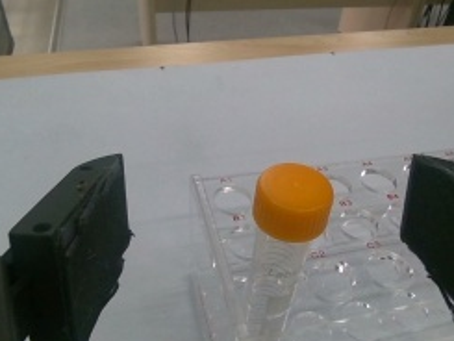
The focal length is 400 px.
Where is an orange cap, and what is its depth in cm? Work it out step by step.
Position in the image: (293, 195)
Opposite edges: (282, 240), (301, 165)
Size in pixels = sqrt((301 - 282)**2 + (240 - 165)**2) = 77 px
True size ~ 2.2 cm
Distance = focal length * true size / size in pixels = 400 * 2.2 / 77 = 11.4 cm
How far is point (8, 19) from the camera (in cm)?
233.3
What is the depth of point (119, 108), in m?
0.355
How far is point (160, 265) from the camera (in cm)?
23.2
